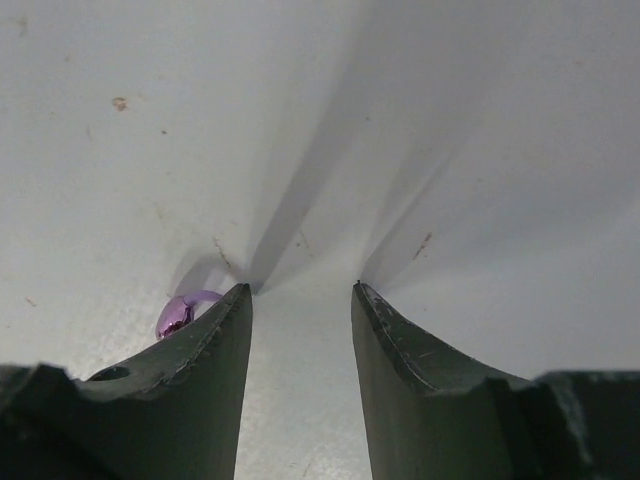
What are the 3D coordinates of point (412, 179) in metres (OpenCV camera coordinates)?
(0.028, -0.019, 0.134)

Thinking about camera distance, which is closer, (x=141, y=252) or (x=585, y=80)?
(x=585, y=80)

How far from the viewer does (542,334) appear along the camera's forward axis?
0.510 feet

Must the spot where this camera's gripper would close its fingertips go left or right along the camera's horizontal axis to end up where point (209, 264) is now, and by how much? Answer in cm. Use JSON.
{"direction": "left", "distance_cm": 3.2}

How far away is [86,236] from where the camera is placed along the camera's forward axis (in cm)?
14.5

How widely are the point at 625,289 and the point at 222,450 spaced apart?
0.454ft

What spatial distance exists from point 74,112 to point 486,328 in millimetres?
154

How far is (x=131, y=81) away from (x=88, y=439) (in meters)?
0.11

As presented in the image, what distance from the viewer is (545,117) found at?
0.410 feet

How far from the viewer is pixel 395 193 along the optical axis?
0.445ft

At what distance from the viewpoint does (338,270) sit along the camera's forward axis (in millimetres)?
147

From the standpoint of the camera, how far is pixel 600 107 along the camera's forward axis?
0.12 meters

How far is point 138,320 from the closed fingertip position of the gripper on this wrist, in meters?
0.06

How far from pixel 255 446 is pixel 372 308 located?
10.8 cm

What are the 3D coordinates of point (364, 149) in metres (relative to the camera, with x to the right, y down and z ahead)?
(0.013, -0.027, 0.130)

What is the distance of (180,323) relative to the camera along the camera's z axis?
0.15 meters

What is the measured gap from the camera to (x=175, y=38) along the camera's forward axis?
119 millimetres

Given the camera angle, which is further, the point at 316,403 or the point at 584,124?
the point at 316,403

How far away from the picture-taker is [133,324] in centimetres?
16.0

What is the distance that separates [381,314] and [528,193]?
0.208 feet

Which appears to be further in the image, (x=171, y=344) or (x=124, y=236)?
(x=124, y=236)

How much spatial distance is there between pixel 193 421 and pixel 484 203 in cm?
10.7

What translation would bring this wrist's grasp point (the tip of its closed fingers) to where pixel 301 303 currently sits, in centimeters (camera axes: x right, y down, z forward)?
(0.0, 0.5, 0.4)

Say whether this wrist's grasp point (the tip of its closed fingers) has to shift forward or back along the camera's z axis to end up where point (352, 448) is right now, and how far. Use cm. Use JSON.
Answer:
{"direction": "forward", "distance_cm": 3.2}

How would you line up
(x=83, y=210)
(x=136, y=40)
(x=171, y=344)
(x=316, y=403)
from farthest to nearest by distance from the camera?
(x=316, y=403) → (x=83, y=210) → (x=136, y=40) → (x=171, y=344)

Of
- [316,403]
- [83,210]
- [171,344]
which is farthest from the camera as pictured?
[316,403]

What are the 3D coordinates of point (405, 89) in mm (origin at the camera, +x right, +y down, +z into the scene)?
(24, -43, 123)
